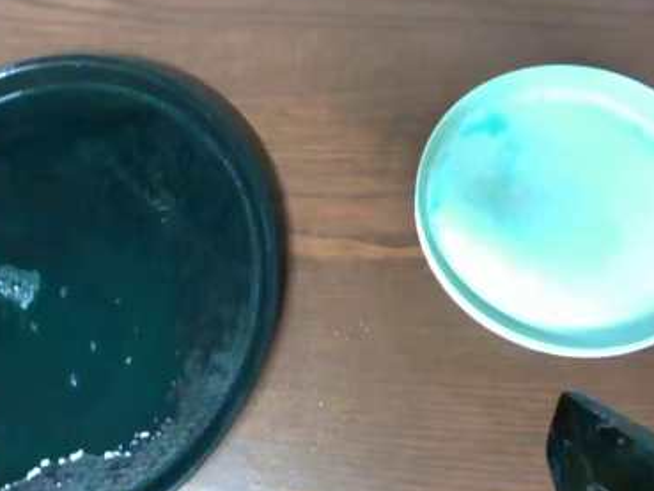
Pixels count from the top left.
Please say distance from gripper finger tip until the pale mint plates near column 575, row 206. [centimeters] Round it. Leave out the unit. 35
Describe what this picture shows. Seen from above, a large dark round tray or pan with wet-looking marks and a smaller pale mint dish sit on a wood-grain surface, with part of a dark object at the bottom right corner.
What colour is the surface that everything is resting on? The surface is brown.
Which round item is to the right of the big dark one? the smaller, lighter dish
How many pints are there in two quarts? four pints
